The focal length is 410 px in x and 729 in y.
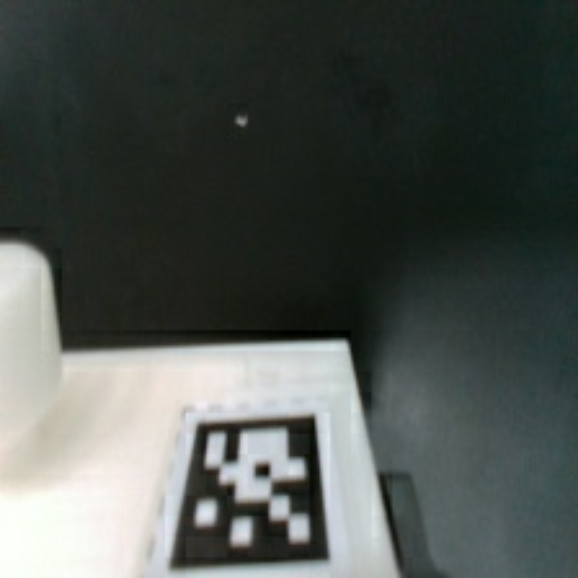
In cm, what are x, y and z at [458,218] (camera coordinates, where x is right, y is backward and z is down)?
(3.5, -8.8, -0.8)

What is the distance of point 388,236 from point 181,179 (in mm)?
45

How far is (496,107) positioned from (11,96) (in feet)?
0.327

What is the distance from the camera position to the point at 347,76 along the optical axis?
0.272 feet

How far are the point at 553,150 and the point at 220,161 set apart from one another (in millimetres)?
70

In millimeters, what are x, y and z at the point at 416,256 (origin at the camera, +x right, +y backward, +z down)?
(27, -89, -3)

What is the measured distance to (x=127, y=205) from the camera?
0.088 meters

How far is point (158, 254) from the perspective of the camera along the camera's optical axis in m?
0.089

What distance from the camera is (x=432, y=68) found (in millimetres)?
83

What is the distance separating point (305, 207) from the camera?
8.8 centimetres

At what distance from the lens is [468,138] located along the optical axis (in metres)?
0.085

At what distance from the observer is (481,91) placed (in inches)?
3.28

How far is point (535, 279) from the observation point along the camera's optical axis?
0.295ft

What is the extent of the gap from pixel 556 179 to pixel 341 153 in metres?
0.045

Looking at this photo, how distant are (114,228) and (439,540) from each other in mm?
87

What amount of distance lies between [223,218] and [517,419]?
73 mm

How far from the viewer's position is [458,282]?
90mm

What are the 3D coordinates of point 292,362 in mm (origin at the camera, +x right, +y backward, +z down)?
(0, -84, 9)
